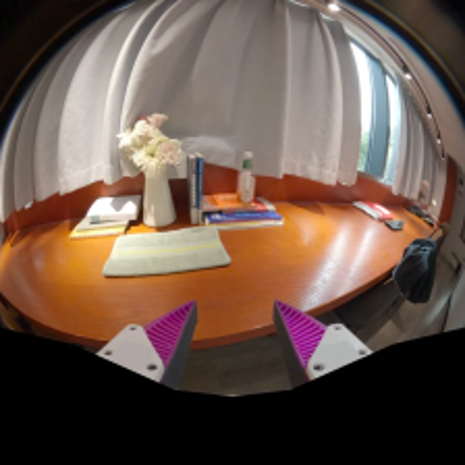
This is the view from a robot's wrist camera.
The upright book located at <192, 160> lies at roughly 54.2 centimetres from the camera.
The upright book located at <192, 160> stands 23.9 centimetres high.
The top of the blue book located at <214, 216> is 2.7 centimetres above the table.
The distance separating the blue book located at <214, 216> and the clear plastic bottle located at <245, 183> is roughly 16.8 centimetres.
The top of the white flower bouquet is 37.5 centimetres above the table.
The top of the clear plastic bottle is 23.8 centimetres above the table.
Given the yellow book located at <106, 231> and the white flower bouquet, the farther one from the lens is the yellow book.
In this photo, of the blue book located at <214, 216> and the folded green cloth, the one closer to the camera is the folded green cloth.
